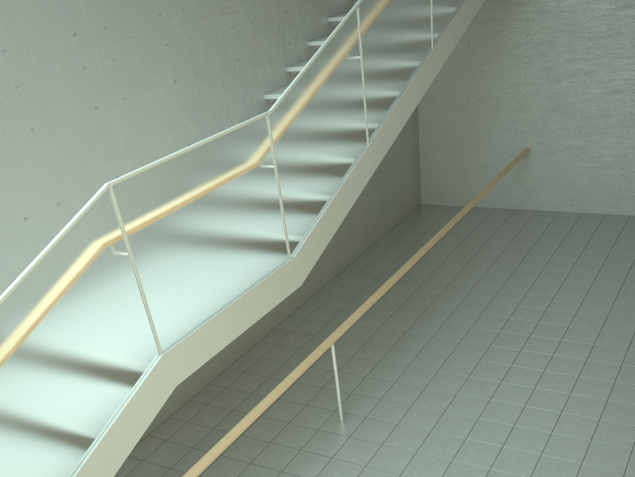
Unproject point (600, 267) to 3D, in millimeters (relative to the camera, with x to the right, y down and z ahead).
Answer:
(3441, 338, 8453)

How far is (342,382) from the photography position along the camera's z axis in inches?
263

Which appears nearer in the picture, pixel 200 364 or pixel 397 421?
pixel 200 364

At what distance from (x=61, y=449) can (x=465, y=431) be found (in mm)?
3485

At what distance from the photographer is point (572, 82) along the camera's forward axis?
32.3 ft

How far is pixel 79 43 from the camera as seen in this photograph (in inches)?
222

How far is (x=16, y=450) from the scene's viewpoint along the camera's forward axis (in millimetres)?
3242

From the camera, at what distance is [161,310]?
4140mm

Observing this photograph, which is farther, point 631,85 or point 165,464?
point 631,85

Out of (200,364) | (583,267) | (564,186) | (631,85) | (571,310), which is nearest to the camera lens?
(200,364)

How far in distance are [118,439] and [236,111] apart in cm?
416

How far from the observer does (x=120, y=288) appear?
3.86 meters

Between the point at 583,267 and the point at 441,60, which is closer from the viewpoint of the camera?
the point at 441,60

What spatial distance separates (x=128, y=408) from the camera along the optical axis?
153 inches

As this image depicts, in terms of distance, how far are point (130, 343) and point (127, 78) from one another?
2.80 m

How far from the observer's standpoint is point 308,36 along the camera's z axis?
832 cm

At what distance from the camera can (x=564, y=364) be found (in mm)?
6489

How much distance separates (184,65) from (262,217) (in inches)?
85.8

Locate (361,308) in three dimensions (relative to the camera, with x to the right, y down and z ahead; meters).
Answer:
(0.40, 0.61, 6.22)

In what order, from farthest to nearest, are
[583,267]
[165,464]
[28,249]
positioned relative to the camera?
[583,267] → [165,464] → [28,249]

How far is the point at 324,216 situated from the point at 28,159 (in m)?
2.18

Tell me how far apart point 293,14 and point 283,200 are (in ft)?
11.2

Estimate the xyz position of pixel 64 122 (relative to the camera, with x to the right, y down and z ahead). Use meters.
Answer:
(-1.85, -0.79, 5.49)
